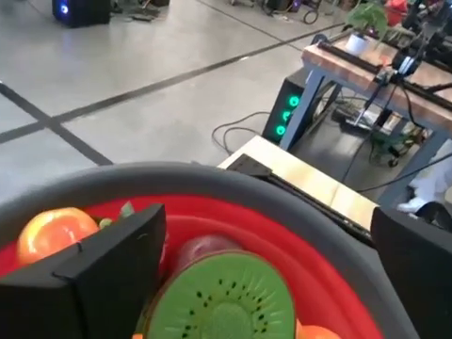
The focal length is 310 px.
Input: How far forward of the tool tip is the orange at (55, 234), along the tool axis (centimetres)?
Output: 0.8 centimetres forward.
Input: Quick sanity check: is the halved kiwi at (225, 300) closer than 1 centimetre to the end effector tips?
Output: No
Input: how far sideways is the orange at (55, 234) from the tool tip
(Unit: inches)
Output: Best guess: 3.3 inches left.
